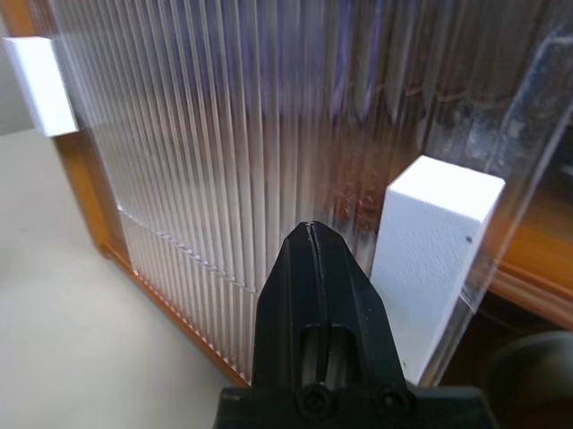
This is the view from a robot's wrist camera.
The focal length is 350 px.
Question: Work out how far the white block handle at (x=434, y=259) is from the camera's viewpoint.
A: 3.1 inches B: 1.0 inches C: 0.5 inches D: 1.7 inches
Answer: A

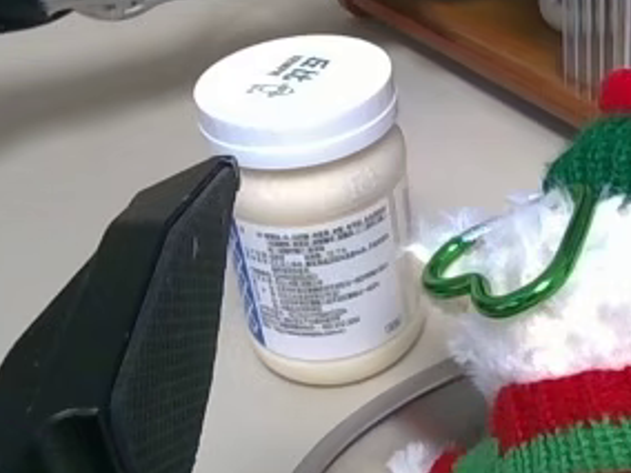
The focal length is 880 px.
Question: Work out how far the toy at (x=612, y=423) is from the camera's viewpoint.
A: 6.6 inches B: 12.1 inches
Answer: A

